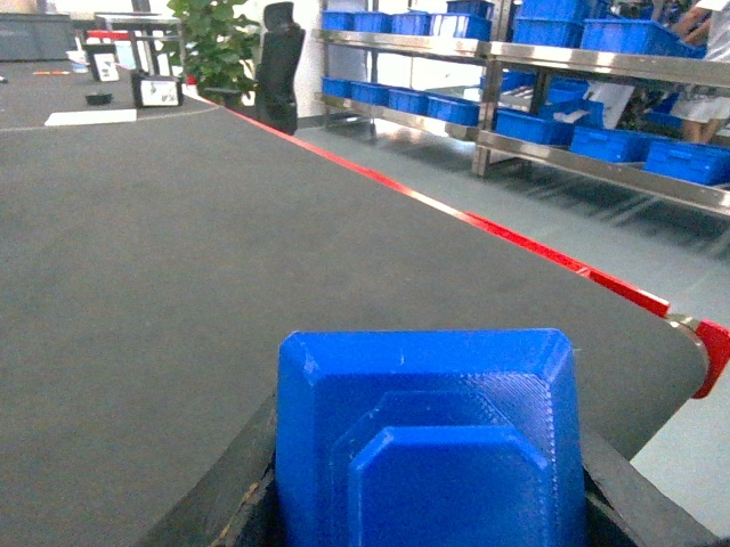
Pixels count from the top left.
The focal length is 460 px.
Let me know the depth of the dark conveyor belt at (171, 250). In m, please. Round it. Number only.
0.61
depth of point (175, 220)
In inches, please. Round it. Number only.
27
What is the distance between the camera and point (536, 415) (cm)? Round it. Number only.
6
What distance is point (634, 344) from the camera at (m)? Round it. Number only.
0.46
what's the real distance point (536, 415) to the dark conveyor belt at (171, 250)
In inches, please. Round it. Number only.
25
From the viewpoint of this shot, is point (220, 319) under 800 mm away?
yes
